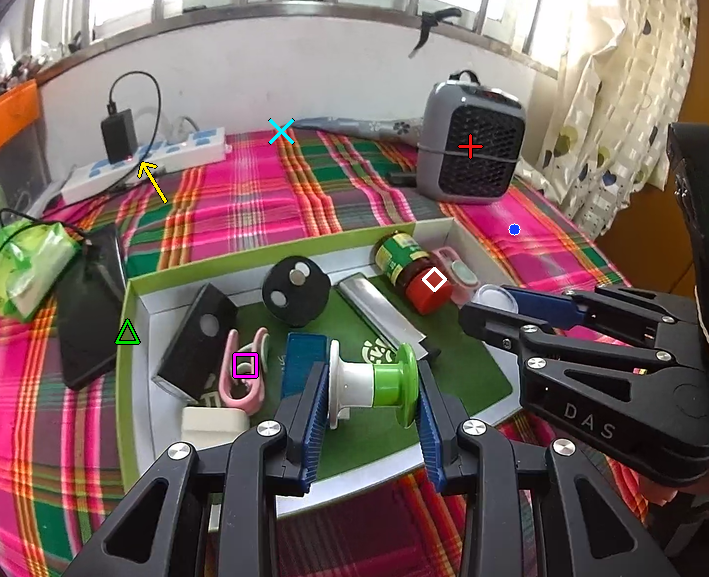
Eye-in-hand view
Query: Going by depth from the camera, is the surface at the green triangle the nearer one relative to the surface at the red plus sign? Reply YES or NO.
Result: YES.
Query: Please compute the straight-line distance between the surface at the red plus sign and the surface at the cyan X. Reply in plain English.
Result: Around 0.299 metres.
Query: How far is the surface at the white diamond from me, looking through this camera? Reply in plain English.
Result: Depth: 0.182 metres.
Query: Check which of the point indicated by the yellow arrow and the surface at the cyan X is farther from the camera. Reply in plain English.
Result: The surface at the cyan X, I'd say.
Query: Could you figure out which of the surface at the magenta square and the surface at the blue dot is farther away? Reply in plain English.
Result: The farther one is the surface at the blue dot.
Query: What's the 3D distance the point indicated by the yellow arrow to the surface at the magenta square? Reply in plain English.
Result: 0.320 metres or so.
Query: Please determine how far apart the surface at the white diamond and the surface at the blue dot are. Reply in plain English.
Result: About 0.178 metres.
